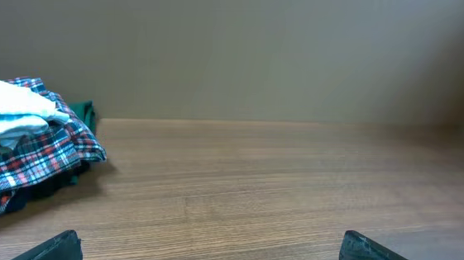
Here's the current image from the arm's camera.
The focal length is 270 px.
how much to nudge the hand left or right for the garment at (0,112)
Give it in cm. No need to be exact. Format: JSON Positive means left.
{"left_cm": 24}
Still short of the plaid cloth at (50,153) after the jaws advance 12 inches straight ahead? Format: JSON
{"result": false}
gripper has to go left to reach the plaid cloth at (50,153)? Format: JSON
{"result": true}
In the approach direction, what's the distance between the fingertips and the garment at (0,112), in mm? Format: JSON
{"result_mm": 213}
